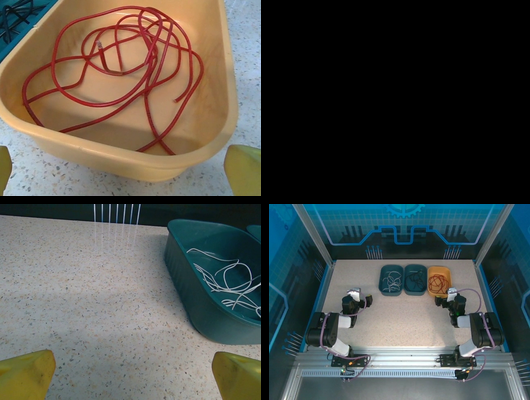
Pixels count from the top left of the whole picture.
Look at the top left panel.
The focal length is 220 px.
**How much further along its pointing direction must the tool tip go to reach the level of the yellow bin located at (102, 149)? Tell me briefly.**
0.016 meters.

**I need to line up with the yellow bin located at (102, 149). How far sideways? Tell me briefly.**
Just about 0.007 meters left.

